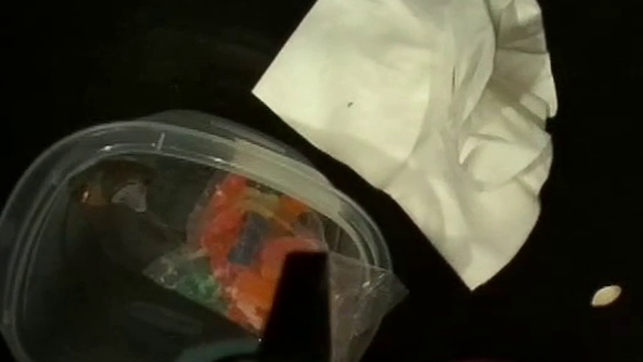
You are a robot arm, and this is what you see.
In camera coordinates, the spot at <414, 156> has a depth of 0.459 meters.
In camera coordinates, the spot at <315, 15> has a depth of 0.436 meters.
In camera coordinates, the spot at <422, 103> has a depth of 0.453 meters.
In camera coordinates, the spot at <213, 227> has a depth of 0.459 meters.
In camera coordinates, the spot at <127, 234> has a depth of 0.452 meters.
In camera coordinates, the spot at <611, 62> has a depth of 0.451 meters.
